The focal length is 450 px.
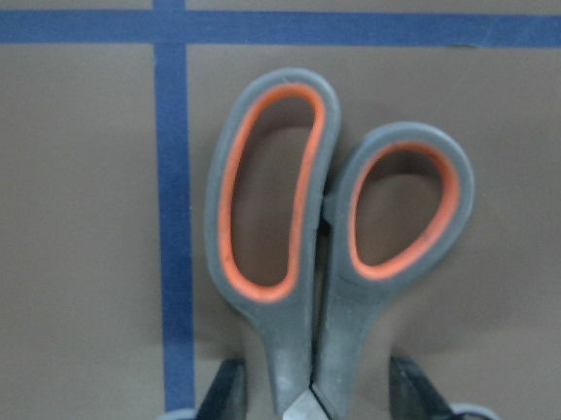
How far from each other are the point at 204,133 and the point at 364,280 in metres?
0.068

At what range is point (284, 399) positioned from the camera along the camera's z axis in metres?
0.141

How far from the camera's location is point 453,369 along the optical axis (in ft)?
0.493

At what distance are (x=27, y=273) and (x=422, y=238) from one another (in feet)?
0.420

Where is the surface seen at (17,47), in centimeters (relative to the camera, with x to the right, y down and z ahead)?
(-8.1, -5.0, 14.1)

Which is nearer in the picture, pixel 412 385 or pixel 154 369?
pixel 412 385

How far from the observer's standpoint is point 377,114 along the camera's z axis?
0.144 meters

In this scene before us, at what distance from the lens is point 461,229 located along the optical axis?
0.145 m

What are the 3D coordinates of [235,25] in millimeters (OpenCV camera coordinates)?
(-14, -57, 141)

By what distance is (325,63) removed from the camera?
143mm

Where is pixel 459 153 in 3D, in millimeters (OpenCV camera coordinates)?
(56, -18, 142)

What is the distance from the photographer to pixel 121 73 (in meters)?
0.142

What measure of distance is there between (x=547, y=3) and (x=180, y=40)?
115mm

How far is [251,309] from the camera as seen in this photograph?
0.138m

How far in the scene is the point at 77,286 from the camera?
14.7 cm

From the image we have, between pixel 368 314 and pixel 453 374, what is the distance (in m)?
0.040

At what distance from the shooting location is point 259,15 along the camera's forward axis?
0.463 ft

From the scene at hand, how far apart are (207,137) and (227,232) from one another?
31 millimetres

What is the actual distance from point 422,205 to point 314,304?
4.7 centimetres
